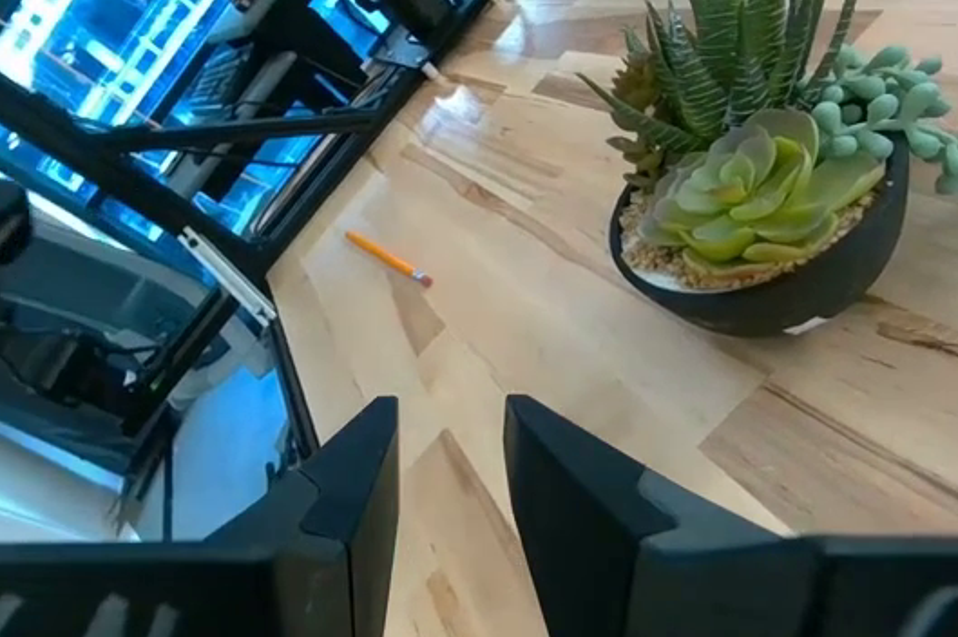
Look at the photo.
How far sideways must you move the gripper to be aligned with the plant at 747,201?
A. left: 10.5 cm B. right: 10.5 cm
B.
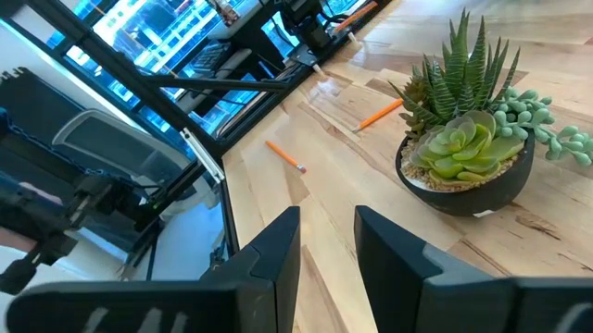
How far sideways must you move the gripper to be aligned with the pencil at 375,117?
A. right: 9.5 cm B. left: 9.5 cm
A.
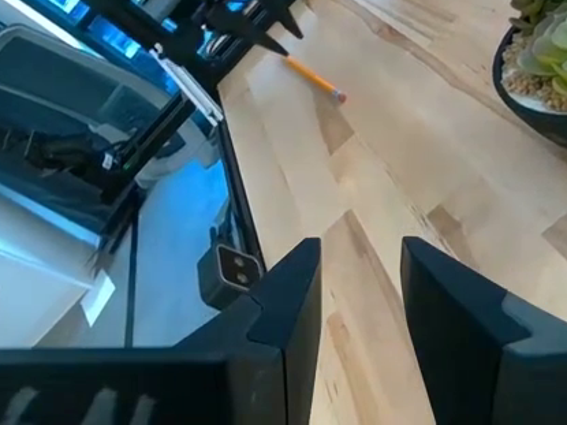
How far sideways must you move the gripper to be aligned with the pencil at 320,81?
Left: 1.5 cm.
